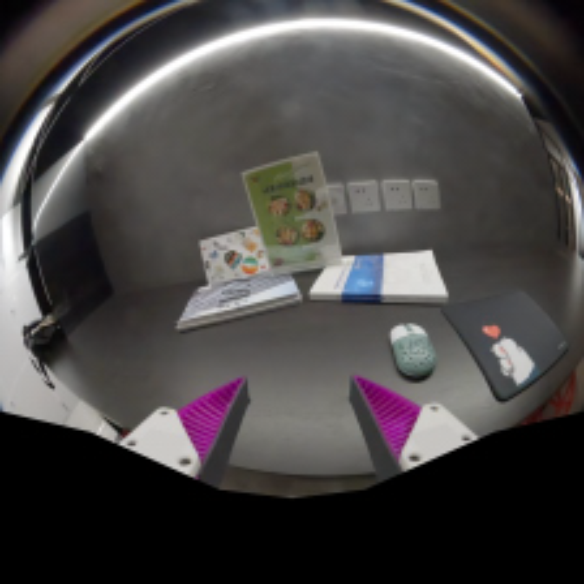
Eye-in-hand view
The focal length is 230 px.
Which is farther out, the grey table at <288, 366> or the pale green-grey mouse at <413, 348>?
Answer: The grey table.
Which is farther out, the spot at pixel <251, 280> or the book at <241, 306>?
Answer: The spot at pixel <251, 280>.
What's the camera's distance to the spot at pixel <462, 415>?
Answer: 17.6 centimeters.
